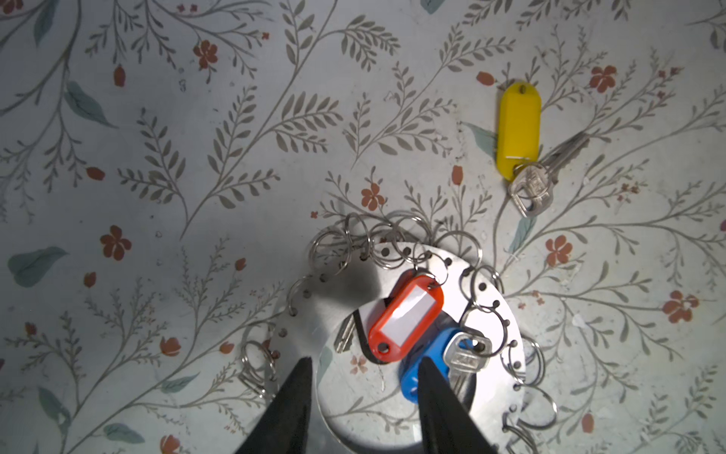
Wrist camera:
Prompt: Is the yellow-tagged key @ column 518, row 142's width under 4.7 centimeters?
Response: Yes.

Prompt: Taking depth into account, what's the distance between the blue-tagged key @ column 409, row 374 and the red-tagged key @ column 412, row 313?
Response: 3 centimeters.

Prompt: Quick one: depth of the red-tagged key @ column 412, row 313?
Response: 13 centimeters.

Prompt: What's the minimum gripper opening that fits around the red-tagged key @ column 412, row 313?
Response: 2 centimeters.

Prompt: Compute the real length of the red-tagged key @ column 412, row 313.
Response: 5 centimeters.

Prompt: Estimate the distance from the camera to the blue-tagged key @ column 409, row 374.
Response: 14 centimeters.

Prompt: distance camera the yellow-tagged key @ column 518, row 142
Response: 13 centimeters.

